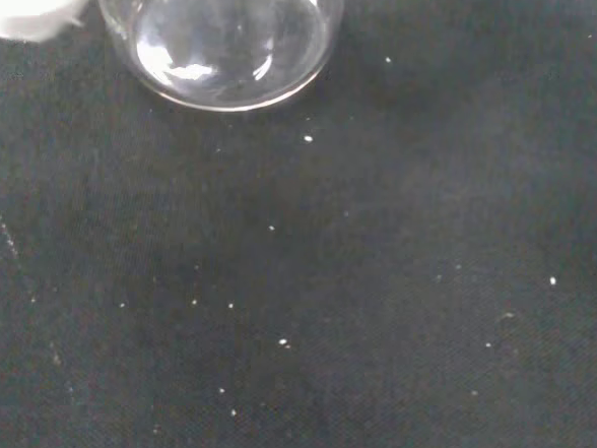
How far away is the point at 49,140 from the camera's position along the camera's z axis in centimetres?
16.3

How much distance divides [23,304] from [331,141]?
0.09 meters

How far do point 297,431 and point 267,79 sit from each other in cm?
9.2

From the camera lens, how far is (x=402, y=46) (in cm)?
18.0

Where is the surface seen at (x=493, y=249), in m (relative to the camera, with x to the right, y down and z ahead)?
(0.048, 0.006, 0.151)

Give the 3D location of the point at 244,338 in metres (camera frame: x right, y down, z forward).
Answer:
(-0.012, 0.026, 0.140)

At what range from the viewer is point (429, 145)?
16.5 cm

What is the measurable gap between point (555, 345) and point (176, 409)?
0.09 m

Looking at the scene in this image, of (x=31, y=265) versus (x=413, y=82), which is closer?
(x=31, y=265)

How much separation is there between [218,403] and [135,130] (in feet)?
0.25

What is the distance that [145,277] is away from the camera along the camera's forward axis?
0.15 m

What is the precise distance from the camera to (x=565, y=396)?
0.444ft

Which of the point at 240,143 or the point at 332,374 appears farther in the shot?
the point at 240,143

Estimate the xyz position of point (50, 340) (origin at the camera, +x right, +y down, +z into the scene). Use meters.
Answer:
(-0.055, 0.026, 0.139)

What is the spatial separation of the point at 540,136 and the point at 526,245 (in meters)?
0.03

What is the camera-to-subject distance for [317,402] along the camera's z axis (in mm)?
134

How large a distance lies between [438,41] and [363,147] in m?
0.04

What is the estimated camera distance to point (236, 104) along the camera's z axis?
168mm

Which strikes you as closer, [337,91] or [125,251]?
[125,251]

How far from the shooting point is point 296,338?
0.459 feet

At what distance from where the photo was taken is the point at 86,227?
152 mm
